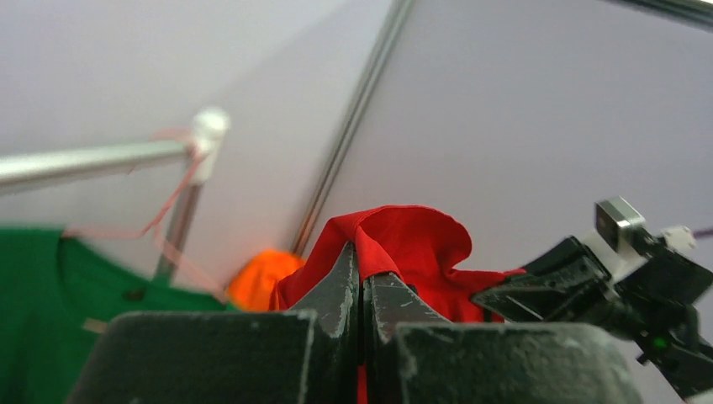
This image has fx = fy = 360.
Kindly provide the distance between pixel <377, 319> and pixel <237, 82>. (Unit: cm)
57.4 cm.

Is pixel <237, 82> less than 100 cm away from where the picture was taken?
Yes.

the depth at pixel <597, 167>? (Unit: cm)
70.0 cm.

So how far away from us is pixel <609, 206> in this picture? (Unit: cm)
36.0 cm.

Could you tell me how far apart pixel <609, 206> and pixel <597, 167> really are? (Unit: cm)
40.6 cm.

